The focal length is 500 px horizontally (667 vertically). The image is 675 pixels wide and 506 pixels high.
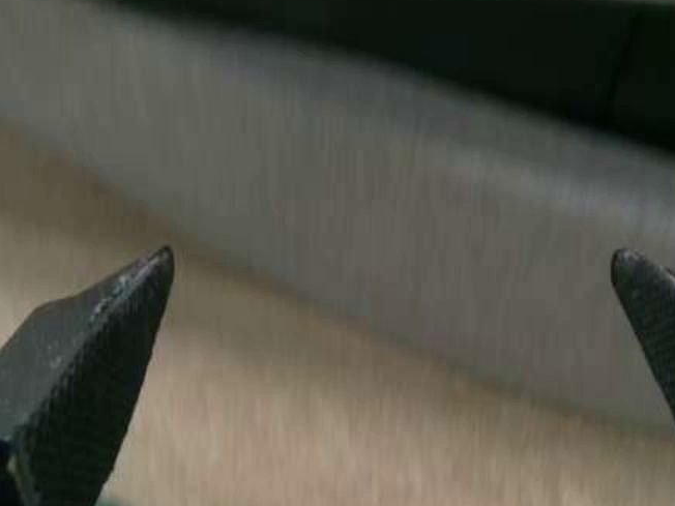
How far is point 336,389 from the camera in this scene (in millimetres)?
425

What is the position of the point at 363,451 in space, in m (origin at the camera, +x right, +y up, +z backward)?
(0.020, -0.117, -0.398)

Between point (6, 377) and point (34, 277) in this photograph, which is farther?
point (34, 277)

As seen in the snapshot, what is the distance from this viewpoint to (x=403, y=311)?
1.402 ft

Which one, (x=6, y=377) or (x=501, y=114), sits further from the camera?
(x=501, y=114)

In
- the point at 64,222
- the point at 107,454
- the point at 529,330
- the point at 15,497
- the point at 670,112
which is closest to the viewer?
the point at 15,497

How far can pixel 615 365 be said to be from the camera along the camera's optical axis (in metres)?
0.380

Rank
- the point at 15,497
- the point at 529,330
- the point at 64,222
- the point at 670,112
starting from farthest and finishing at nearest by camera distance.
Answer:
the point at 64,222
the point at 529,330
the point at 670,112
the point at 15,497

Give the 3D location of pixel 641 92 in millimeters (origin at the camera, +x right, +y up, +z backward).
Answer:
(182, 72, -295)

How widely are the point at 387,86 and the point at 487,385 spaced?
219 millimetres

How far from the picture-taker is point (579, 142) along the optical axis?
32.6cm

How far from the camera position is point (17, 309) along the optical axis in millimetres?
468

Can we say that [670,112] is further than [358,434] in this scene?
No

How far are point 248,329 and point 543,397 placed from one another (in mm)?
258

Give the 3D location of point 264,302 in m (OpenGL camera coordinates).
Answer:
(-0.067, -0.034, -0.463)

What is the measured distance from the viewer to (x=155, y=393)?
419 millimetres

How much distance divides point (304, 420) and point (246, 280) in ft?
0.391

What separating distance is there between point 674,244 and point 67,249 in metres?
0.519

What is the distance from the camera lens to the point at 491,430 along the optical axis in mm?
417

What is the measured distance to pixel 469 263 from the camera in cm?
37.8

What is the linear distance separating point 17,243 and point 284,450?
323 mm

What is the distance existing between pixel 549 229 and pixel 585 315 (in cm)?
6.5

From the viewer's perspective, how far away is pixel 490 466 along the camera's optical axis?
401mm
